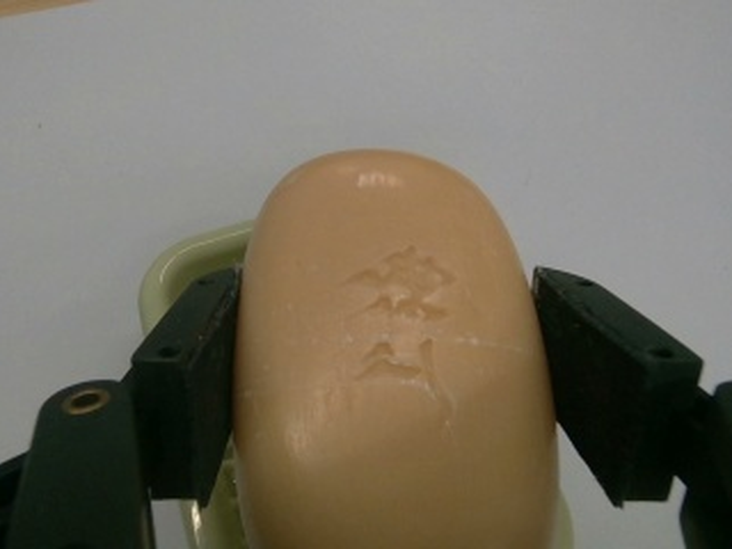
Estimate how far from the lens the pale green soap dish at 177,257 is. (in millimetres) ~141 mm
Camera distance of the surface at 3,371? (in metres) ~0.152 m
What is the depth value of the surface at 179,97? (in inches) ~8.7 in
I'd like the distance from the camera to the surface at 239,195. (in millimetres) ~195 mm
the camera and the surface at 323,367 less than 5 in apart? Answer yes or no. yes
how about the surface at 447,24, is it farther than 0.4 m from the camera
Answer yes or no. no
